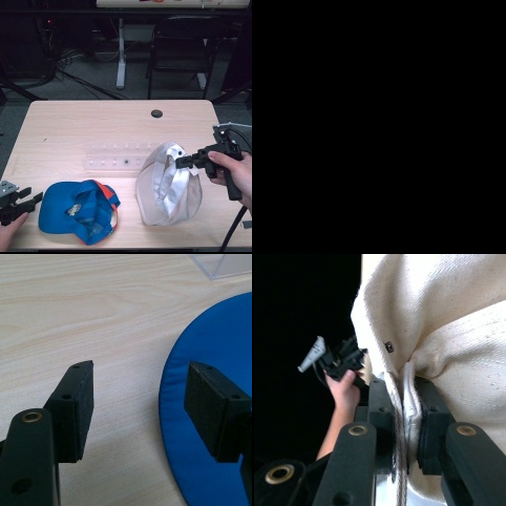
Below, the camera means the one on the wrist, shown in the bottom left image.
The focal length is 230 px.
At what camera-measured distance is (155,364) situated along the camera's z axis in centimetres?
16.1

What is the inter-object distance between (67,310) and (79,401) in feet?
0.397

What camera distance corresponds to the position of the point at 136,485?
11.9cm

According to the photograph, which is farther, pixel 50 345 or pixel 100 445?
pixel 50 345

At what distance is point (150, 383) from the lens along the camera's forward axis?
0.153 meters

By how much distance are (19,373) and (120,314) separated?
0.089 m

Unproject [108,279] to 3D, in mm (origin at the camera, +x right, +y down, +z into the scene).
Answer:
(-16, -90, 204)

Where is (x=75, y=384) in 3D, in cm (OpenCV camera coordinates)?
(-1.9, 0.2, 8.6)

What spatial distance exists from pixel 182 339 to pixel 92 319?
8.1 centimetres

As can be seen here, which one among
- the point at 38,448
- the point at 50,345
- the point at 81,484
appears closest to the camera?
the point at 38,448

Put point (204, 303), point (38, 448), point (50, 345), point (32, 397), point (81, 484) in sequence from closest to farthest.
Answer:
point (38, 448), point (81, 484), point (32, 397), point (50, 345), point (204, 303)

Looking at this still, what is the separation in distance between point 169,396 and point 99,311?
9.8cm

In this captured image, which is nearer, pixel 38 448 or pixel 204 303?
pixel 38 448

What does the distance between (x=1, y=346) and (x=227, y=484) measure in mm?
162

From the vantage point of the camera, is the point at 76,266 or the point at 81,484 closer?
the point at 81,484

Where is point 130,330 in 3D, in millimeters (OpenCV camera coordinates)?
(4, -38, 175)

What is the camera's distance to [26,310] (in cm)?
17.4

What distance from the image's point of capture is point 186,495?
0.118 metres

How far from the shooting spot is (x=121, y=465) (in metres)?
0.124

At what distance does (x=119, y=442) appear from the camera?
130mm

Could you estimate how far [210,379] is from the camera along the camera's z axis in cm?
8.8

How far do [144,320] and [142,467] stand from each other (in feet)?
0.368

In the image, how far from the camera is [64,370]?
15.0cm
